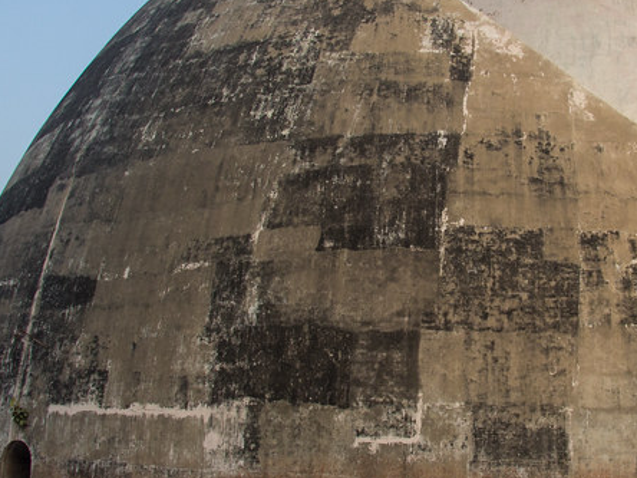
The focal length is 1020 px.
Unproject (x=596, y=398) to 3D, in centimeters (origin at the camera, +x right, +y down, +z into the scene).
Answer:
(395, 228, 1423)

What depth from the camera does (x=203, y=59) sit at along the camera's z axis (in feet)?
61.6

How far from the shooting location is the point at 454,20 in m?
17.4

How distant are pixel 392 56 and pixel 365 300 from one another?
4.42 metres

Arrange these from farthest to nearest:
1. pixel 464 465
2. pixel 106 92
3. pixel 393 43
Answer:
1. pixel 106 92
2. pixel 393 43
3. pixel 464 465

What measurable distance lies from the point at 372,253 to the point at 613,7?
597 centimetres

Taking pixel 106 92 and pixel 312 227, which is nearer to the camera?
pixel 312 227

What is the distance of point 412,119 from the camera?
16087mm

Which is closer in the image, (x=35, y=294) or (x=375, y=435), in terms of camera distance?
(x=375, y=435)

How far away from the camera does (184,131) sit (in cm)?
1786

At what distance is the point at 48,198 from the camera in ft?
64.3

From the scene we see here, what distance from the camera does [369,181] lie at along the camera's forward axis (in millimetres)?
15702

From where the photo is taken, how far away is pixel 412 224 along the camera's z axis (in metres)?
15.2

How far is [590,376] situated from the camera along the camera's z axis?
563 inches

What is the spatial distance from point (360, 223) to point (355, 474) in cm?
369

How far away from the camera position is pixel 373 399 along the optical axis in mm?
14577

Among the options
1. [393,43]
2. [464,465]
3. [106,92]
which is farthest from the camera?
[106,92]

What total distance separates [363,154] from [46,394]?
6.53m

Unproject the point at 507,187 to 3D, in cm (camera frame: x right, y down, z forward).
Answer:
(286, -79, 1532)

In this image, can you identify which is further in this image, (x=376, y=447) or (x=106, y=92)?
(x=106, y=92)

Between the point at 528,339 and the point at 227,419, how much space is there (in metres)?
4.57

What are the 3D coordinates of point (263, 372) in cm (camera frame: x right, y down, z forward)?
(-79, 196, 1527)

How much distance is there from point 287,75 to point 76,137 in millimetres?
4810
